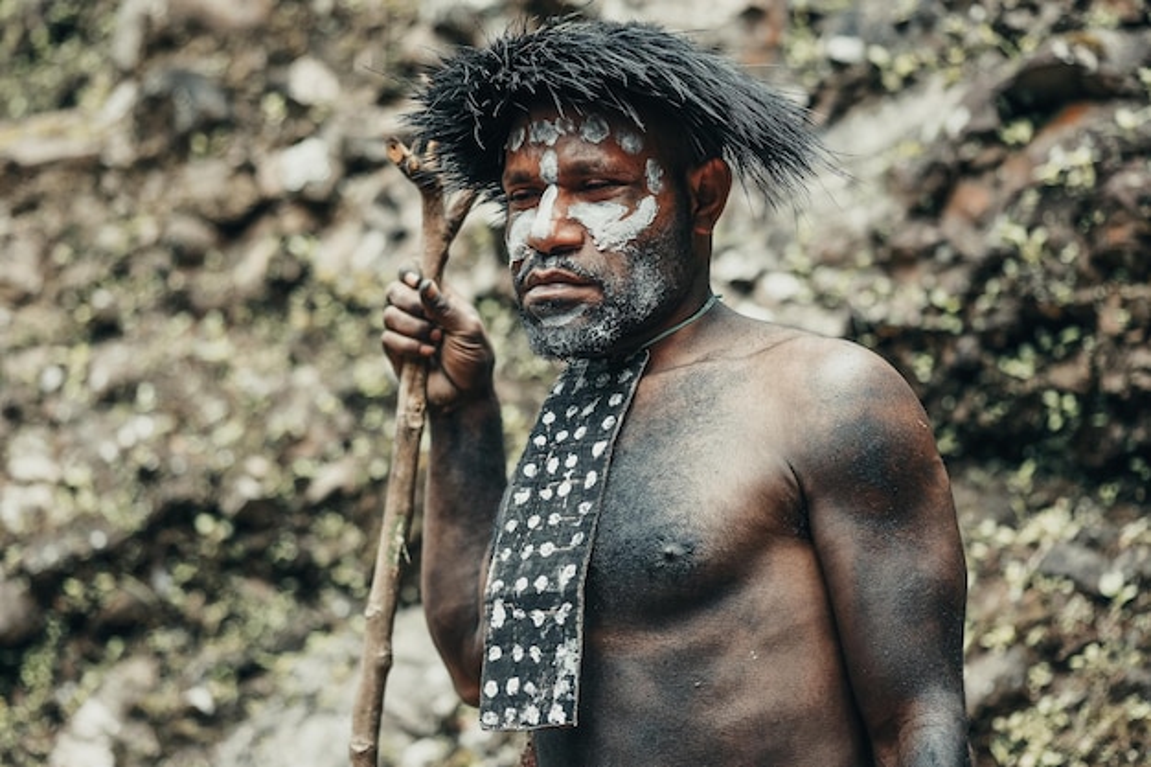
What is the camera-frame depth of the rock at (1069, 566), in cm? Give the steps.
Edge pixels: (1039, 565), (1103, 594)
Actual span across the view ≈ 21.0 cm
Apparent span = √((1103 - 1039)² + (594 - 565)²) = 70 px
Focal length ≈ 1570 px
Distance = focal length × actual span / apparent span = 1570 × 21.0 / 70 = 471.0 cm
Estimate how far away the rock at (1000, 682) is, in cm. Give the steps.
Edge pixels: (1023, 647), (970, 716)
Actual span across the view ≈ 25.0 cm
Apparent span = √((1023 - 970)² + (716 - 647)²) = 87 px
Distance = focal length × actual span / apparent span = 1570 × 25.0 / 87 = 451.1 cm
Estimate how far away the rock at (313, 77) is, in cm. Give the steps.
Edge pixels: (285, 80), (338, 81)
Actual span across the view ≈ 21.5 cm
Apparent span = √((338 - 285)² + (81 - 80)²) = 53 px
Distance = focal length × actual span / apparent span = 1570 × 21.5 / 53 = 636.9 cm
